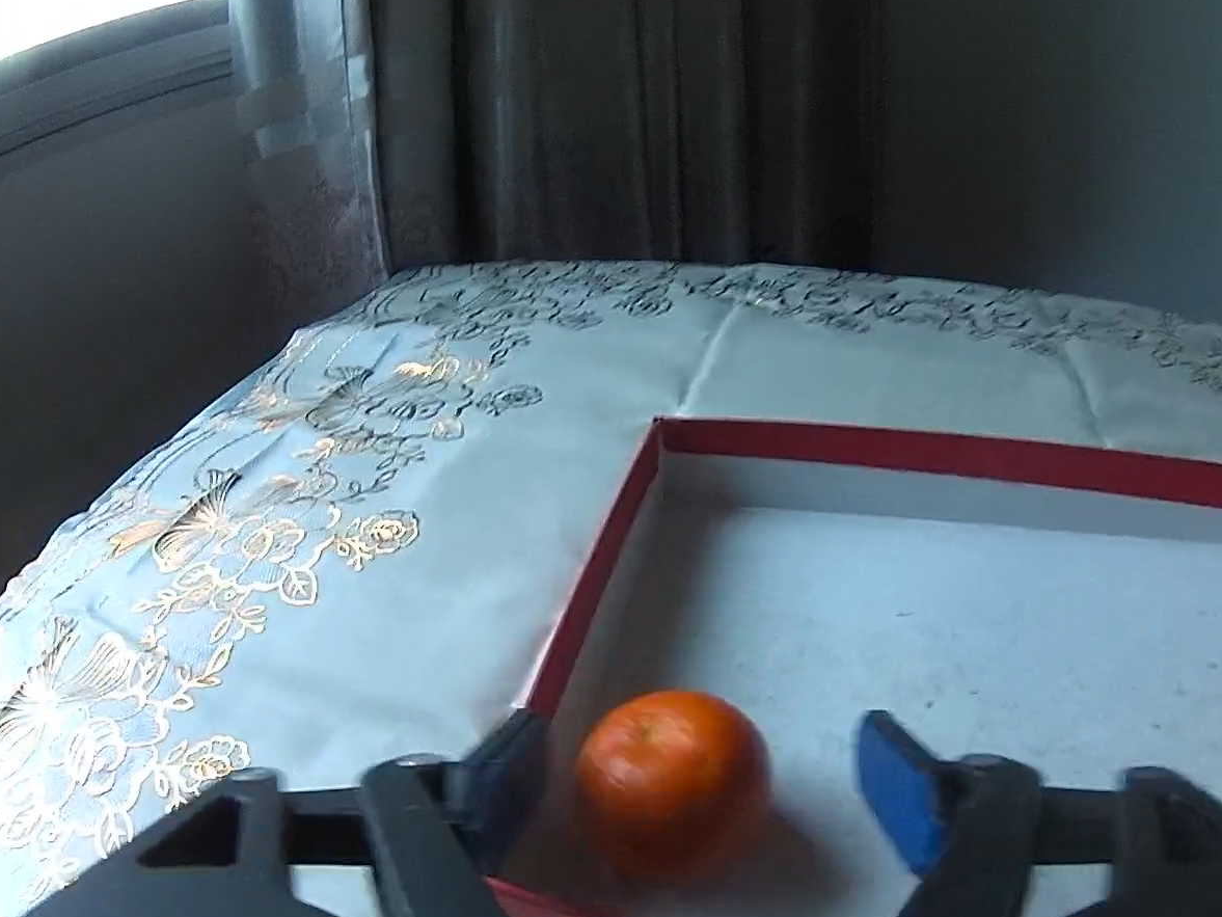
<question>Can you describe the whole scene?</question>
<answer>A round orange fruit sits in the corner of a shallow white box with a red rim, between the two fingers of a gripper. The box rests on a pale, shiny cloth with a metallic floral pattern. Behind it are dark curtains and a plain wall, with bright light coming in at the upper left.</answer>
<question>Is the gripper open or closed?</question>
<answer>The gripper is open.</answer>
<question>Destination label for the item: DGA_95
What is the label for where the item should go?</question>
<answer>The destination label is DGA_95.</answer>
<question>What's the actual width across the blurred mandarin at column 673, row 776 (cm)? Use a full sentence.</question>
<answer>Measured across, the blurred mandarin at column 673, row 776 comes to 4.2 cm.</answer>
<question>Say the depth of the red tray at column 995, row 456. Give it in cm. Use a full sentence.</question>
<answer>In this image, the depth of the red tray at column 995, row 456 is roughly 26.7 cm.</answer>
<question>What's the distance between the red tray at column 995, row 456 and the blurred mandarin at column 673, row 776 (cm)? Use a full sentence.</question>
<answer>The real-world distance between the red tray at column 995, row 456 and the blurred mandarin at column 673, row 776 is approximately 17.7 cm.</answer>
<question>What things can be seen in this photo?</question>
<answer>There is an orange fruit, a white box with a red rim, a pale floral cloth, curtains, a wall and the dark gripper fingers with blue on one inner face.</answer>
